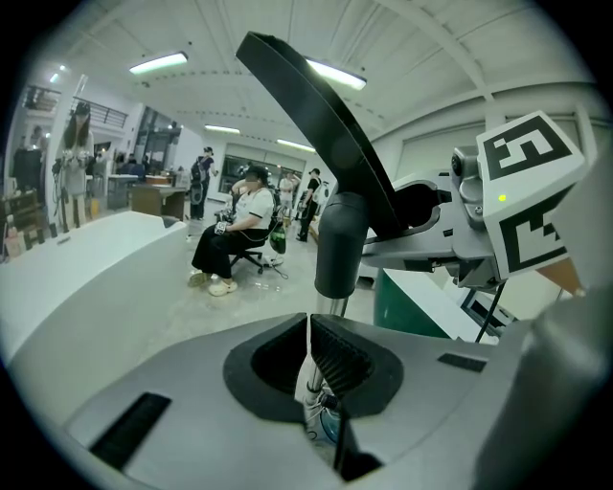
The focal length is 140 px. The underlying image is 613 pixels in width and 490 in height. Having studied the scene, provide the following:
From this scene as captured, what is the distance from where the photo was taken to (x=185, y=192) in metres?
1.90

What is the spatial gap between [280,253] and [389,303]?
1.24 meters

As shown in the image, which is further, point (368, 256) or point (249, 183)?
point (249, 183)

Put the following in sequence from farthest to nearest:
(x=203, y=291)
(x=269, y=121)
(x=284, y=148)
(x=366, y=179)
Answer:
1. (x=284, y=148)
2. (x=269, y=121)
3. (x=203, y=291)
4. (x=366, y=179)

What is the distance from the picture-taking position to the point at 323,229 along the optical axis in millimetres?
103

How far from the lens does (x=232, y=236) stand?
3.920 ft

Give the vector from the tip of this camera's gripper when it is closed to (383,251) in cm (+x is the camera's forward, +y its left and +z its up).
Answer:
(1.1, -5.9, 4.5)

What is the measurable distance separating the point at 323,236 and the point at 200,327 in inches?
45.96

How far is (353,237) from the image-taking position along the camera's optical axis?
3.80 inches

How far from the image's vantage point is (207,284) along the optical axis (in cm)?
117.4

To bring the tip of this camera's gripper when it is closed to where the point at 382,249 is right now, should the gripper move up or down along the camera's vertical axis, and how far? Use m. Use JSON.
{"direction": "up", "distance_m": 0.047}

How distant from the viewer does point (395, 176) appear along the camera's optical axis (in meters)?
2.27

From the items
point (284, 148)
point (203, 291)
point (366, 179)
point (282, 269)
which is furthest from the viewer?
point (284, 148)

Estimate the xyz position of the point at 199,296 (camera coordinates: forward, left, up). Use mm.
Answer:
(1016, 927, -459)

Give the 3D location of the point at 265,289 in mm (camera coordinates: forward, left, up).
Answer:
(1411, 442, -485)

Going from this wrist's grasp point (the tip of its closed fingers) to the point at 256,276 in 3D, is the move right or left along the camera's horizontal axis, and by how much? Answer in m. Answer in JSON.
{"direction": "left", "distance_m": 0.610}

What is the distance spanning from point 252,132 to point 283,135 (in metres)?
1.03

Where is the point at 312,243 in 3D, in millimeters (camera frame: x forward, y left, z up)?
(3457, -92, -29)

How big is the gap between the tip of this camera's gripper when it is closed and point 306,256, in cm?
246.3

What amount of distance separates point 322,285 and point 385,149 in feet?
10.97

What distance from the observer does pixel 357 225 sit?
9.6cm

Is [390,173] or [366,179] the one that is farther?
[390,173]

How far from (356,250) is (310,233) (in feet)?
13.01

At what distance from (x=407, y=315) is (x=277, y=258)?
5.632 ft

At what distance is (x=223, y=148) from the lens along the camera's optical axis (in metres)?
3.89

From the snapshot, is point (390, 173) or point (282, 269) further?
point (390, 173)

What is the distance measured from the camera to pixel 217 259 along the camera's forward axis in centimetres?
112.7
